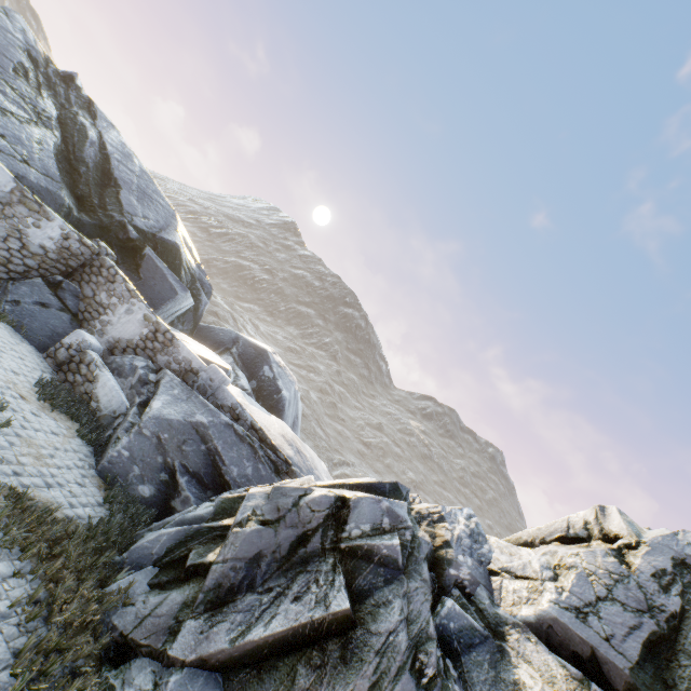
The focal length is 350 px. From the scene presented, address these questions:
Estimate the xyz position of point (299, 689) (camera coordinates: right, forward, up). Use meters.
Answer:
(-0.55, 4.17, -4.15)

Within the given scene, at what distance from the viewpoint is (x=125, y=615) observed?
4980 mm

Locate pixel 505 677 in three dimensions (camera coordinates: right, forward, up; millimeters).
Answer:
(2061, 4441, -4268)

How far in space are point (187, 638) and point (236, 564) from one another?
100 centimetres

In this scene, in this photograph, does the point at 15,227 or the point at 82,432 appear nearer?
the point at 82,432

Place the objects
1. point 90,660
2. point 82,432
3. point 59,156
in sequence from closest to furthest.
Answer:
point 90,660 < point 82,432 < point 59,156

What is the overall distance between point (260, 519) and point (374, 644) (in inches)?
96.7

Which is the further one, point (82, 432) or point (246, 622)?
point (82, 432)

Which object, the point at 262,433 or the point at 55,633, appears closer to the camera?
the point at 55,633

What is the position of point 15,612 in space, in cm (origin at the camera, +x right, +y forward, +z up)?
(-396, 415, -321)

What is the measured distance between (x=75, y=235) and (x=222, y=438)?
8.16 m

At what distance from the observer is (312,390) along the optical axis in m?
57.7

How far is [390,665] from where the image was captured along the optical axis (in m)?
4.24

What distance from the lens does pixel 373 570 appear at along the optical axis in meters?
5.42

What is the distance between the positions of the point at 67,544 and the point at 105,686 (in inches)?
83.9

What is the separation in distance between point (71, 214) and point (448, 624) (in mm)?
16501

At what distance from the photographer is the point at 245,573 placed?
5.24 m

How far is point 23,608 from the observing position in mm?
4160

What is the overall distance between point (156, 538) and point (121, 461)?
2647mm

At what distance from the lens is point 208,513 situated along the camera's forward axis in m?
6.96

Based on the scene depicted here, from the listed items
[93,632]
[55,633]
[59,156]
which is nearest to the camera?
[55,633]

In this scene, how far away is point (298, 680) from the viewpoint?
14.0 ft

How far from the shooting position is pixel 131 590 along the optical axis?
537 centimetres
